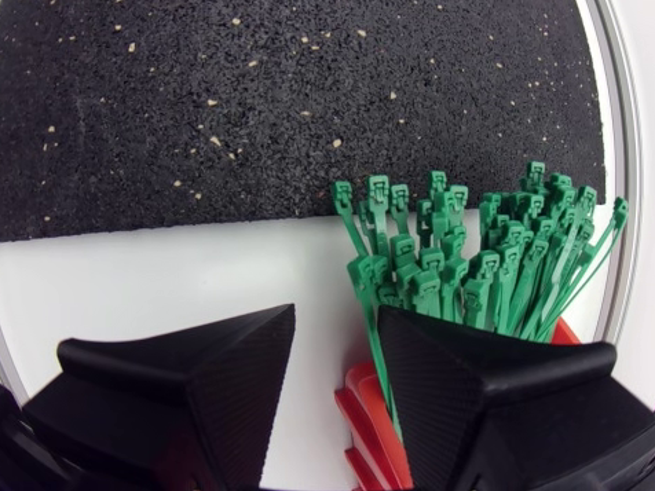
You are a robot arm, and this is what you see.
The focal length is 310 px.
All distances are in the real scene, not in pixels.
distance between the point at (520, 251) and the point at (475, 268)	2.7 centimeters
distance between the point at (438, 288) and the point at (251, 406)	7.2 centimeters
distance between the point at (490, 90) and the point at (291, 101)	14.7 centimeters
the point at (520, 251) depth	11.8 centimeters
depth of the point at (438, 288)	10.0 centimeters
